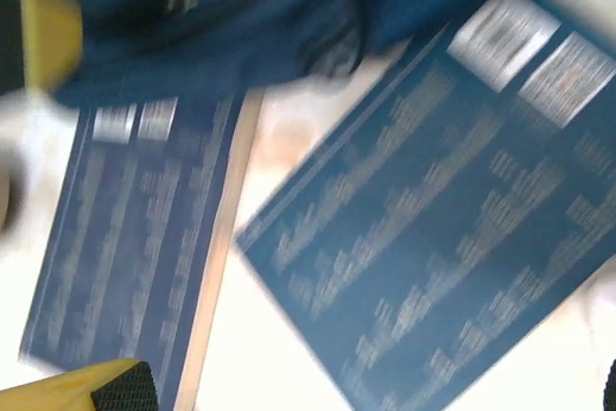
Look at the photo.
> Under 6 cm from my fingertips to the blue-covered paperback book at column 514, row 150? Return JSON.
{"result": false}
